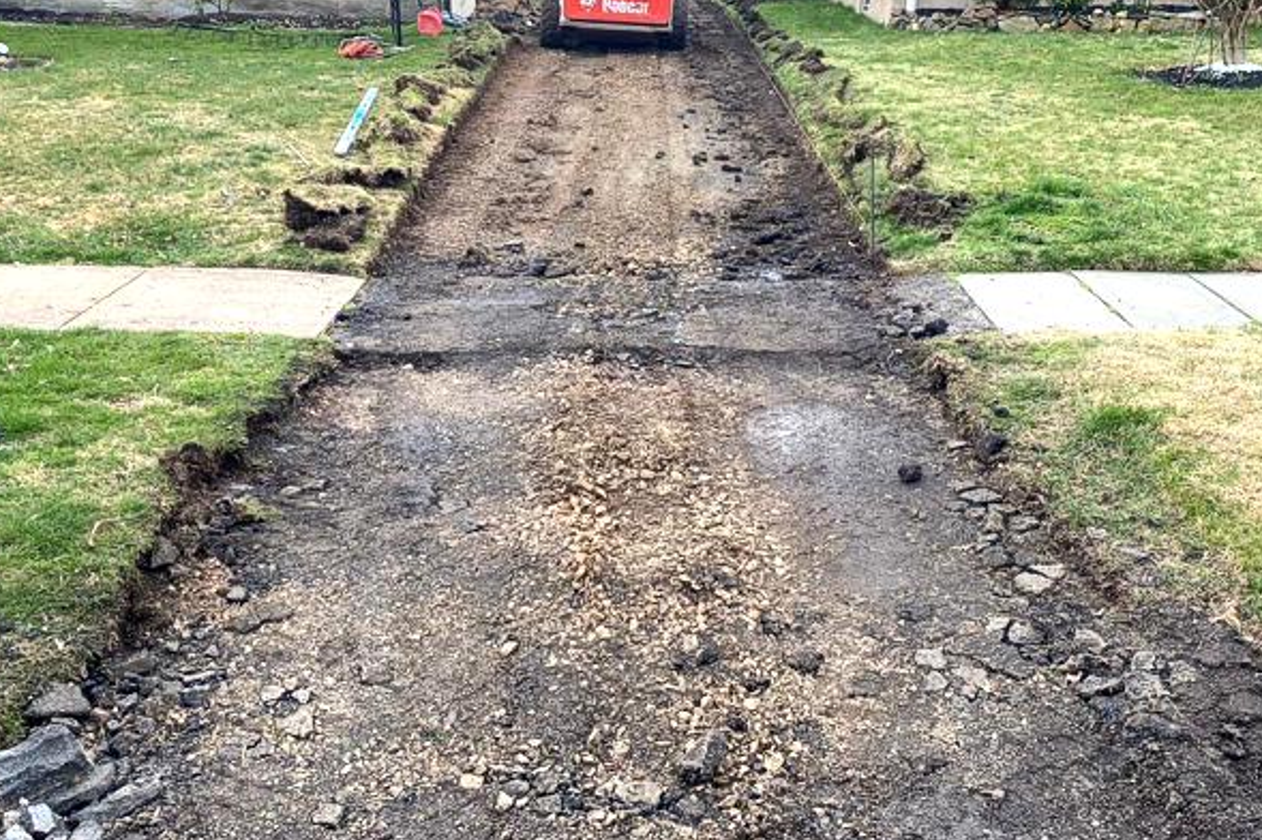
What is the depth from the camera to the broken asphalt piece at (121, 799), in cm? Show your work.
Opposite edges: (82, 821), (161, 780)
Physical size across the line of sight ≈ 21.0 cm
Apparent size = √((161 - 82)² + (821 - 780)²) = 89 px
Focal length ≈ 1270 px
Distance = focal length × physical size / apparent size = 1270 × 21.0 / 89 = 299.7 cm
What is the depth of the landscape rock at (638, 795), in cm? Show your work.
Opposite edges: (612, 793), (665, 793)
Physical size across the line of sight ≈ 12.5 cm
Apparent size = 665 - 612 = 53 px
Distance = focal length × physical size / apparent size = 1270 × 12.5 / 53 = 299.5 cm
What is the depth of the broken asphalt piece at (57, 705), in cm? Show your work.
Opposite edges: (23, 711), (92, 706)
Physical size across the line of sight ≈ 17.5 cm
Apparent size = √((92 - 23)² + (711 - 706)²) = 69 px
Distance = focal length × physical size / apparent size = 1270 × 17.5 / 69 = 322.1 cm
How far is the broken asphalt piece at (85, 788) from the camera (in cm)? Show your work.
Opposite edges: (54, 812), (118, 766)
Physical size across the line of sight ≈ 18.5 cm
Apparent size = √((118 - 54)² + (812 - 766)²) = 79 px
Distance = focal length × physical size / apparent size = 1270 × 18.5 / 79 = 297.4 cm
